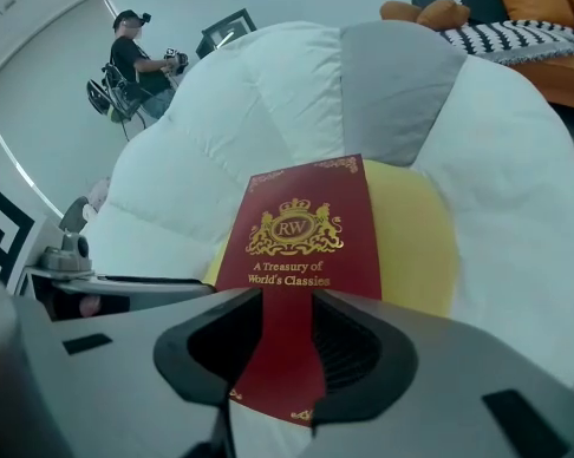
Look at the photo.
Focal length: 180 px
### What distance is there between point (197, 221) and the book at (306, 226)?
Approximately 24.0 cm.

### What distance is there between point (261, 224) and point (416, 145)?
Approximately 28.5 cm.

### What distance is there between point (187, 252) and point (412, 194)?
Approximately 37.7 cm.

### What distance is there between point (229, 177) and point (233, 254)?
Approximately 21.3 cm.

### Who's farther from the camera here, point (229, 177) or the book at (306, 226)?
Point (229, 177).

